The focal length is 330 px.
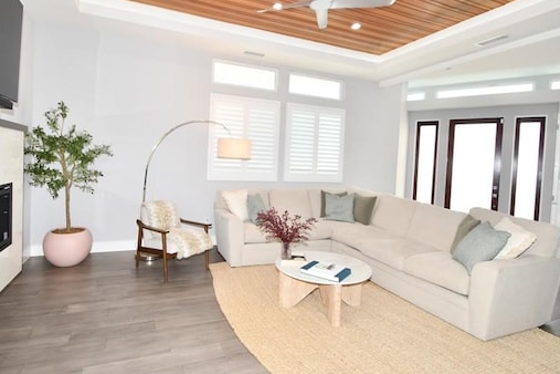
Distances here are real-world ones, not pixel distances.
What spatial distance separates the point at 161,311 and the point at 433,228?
3180 mm

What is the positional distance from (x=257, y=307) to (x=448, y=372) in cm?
164

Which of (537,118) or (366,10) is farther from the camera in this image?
(537,118)

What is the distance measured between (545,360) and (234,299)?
8.44 ft

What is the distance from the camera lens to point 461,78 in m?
7.16

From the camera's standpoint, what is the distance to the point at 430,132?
27.4 ft

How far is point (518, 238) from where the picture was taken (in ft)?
9.84

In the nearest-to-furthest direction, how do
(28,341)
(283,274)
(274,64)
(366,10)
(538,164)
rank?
1. (28,341)
2. (283,274)
3. (366,10)
4. (274,64)
5. (538,164)

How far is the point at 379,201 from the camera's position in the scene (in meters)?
5.12

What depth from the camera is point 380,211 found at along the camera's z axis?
4.98 m

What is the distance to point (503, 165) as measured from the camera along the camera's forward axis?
7.21 m

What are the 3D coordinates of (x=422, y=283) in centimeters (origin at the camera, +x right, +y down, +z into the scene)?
(139, 95, 335)

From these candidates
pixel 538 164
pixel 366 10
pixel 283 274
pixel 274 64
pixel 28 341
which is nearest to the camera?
pixel 28 341

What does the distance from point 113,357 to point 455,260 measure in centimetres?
307

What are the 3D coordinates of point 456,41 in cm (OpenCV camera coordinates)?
(238, -196, 452)

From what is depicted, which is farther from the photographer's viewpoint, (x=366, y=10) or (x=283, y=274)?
(x=366, y=10)

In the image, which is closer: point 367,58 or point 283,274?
point 283,274

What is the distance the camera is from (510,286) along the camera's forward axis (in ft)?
9.23

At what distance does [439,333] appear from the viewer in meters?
2.91

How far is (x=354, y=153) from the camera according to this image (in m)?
6.69

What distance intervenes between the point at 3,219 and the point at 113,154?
5.61 ft

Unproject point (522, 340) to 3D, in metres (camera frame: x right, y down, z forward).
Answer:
(2.03, 1.28, 2.90)

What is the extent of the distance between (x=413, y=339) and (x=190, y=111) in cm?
420
